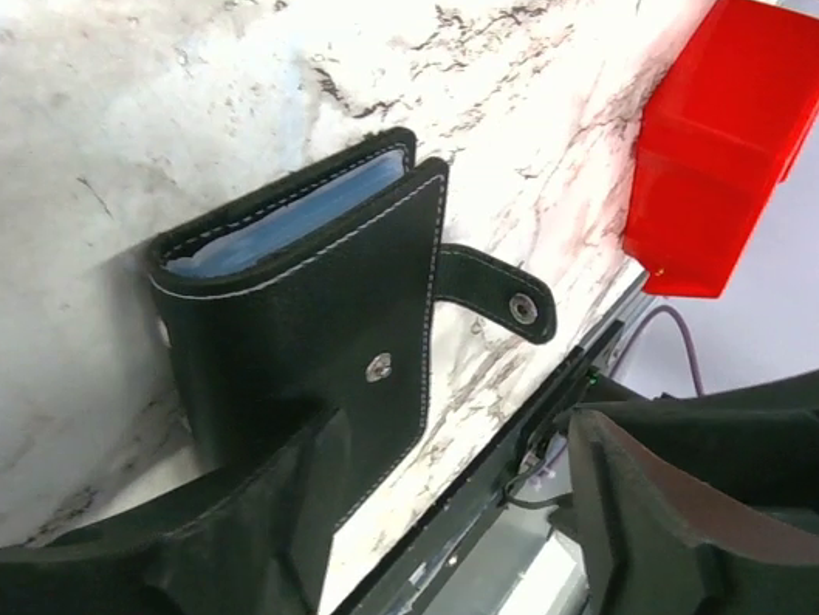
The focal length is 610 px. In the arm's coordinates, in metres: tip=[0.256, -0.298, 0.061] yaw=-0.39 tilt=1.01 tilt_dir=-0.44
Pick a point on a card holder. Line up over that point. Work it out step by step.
Card holder: pixel (294, 319)
Going straight down, the gripper lands at: (371, 376)
Offset right in the picture: about -0.016 m
Offset up in the picture: about 0.039 m
Picture right, in the arm's axes = (cos(yaw), sin(yaw)) = (cos(-0.39), sin(-0.39)) = (0.925, -0.380)
Picture up, in the arm's axes = (-sin(yaw), cos(yaw)) = (0.380, 0.925)
Move = offset right * picture right + offset up * picture up = -0.016 * (0.925, -0.380) + 0.039 * (0.380, 0.925) = (0.000, 0.042) m
Goal = tip + move = (0.256, -0.298) + (0.000, 0.042) = (0.256, -0.256) m
Length of the move = sqrt(0.000^2 + 0.042^2) = 0.042 m
Already lined up (within 0.02 m)? 0.042 >= 0.02, so no
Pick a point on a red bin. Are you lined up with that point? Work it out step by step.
Red bin: pixel (731, 113)
Going straight down, the gripper lands at: (371, 376)
Offset right in the picture: about 0.255 m
Offset up in the picture: about -0.048 m (as if seen from straight overhead; perspective puts the point's pixel above the landing spot)
Picture right, in the arm's axes = (cos(yaw), sin(yaw)) = (cos(-0.39), sin(-0.39)) = (0.925, -0.380)
Picture up, in the arm's axes = (-sin(yaw), cos(yaw)) = (0.380, 0.925)
Move = offset right * picture right + offset up * picture up = 0.255 * (0.925, -0.380) + (-0.048) * (0.380, 0.925) = (0.218, -0.141) m
Goal = tip + move = (0.256, -0.298) + (0.218, -0.141) = (0.474, -0.439) m
Length of the move = sqrt(0.218^2 + (-0.141)^2) = 0.260 m
Lined up (within 0.02 m)? 0.260 >= 0.02, so no
